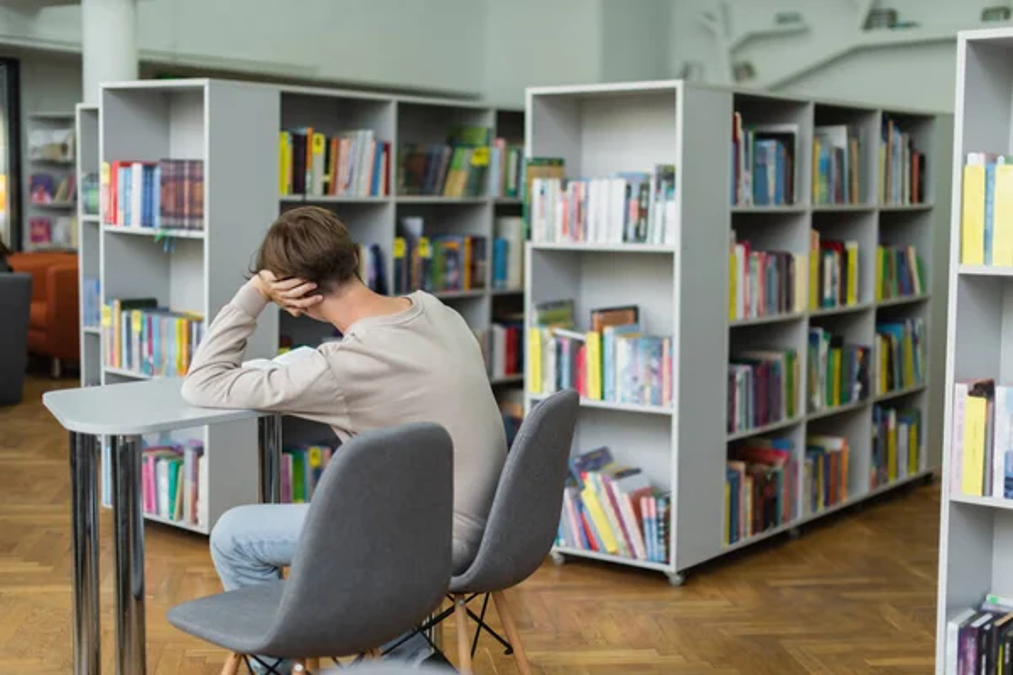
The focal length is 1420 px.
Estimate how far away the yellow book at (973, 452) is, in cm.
340.4
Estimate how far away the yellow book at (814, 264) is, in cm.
595.3
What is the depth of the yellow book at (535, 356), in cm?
545.7
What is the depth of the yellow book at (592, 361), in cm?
528.1
